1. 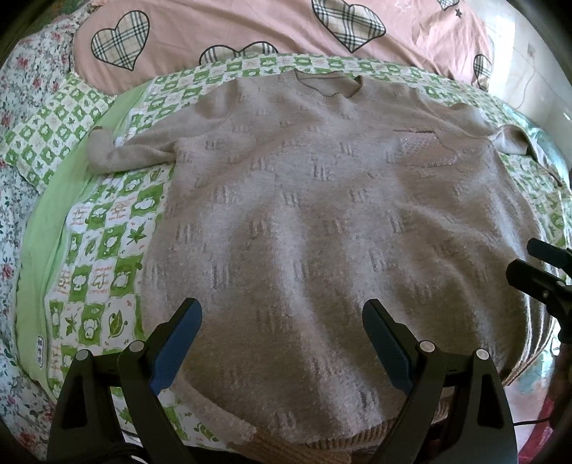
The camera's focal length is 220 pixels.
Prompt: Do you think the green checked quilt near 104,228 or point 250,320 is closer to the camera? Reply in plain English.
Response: Of the green checked quilt near 104,228 and point 250,320, the one in front from the camera's view is point 250,320.

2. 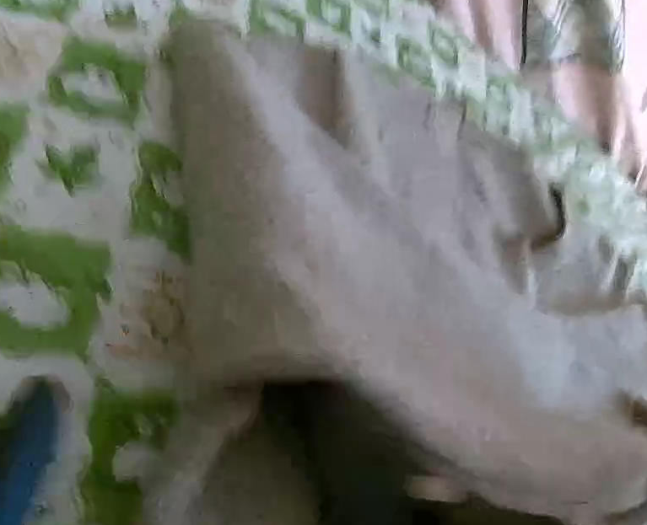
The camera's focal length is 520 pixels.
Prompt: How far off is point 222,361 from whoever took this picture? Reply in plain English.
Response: The estimated depth of point 222,361 from the camera is 13.1 cm.

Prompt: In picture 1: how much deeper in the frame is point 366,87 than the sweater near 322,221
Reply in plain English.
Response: Along the optical axis, point 366,87 is offset behind the sweater near 322,221 by 13.4 cm.

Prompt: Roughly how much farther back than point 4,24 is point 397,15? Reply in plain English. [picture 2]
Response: Relative to the camera, point 397,15 is deeper than point 4,24 by 21.1 cm.

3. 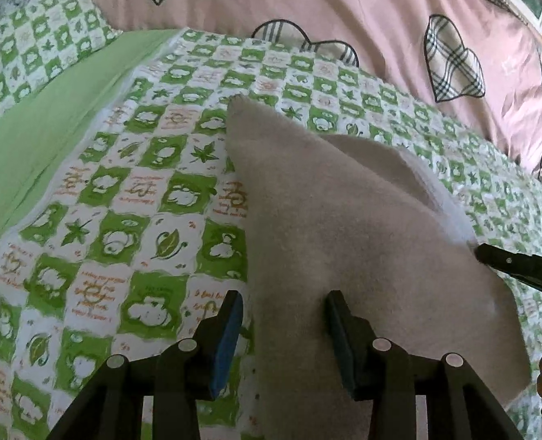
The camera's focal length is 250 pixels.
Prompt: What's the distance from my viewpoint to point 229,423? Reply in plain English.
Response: Point 229,423 sits 10.7 cm from the camera.

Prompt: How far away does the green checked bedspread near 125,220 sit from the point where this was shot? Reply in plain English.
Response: The depth of the green checked bedspread near 125,220 is 17.1 cm.

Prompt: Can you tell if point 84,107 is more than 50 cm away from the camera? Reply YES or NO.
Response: NO

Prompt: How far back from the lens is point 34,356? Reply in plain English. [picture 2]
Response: Measured from the camera, point 34,356 is 12.6 cm away.

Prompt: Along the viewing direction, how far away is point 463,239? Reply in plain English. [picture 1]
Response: Point 463,239 is at a depth of 15.4 cm.

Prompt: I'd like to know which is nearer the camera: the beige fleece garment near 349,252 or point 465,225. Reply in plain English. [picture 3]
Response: Comparing the beige fleece garment near 349,252 and point 465,225, the smaller distance from the camera belongs to the beige fleece garment near 349,252.

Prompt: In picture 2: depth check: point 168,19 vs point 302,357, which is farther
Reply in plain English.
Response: Comparing point 302,357 and point 168,19, the more distant object is point 168,19.

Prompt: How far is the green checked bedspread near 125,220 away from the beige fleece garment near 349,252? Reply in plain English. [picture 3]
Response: Taking depth into account, the green checked bedspread near 125,220 and the beige fleece garment near 349,252 are 16.0 cm apart.

